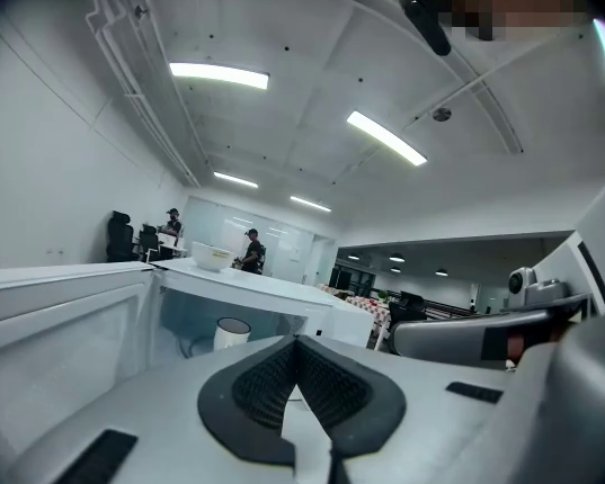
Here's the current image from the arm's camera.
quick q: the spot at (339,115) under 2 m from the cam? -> nope
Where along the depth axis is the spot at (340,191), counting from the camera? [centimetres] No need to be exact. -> 541 cm
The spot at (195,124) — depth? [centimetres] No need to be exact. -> 336 cm
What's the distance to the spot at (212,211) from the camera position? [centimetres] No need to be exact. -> 512 cm
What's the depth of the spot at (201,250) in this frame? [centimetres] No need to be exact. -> 30 cm
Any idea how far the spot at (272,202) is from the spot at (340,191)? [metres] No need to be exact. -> 2.30 m
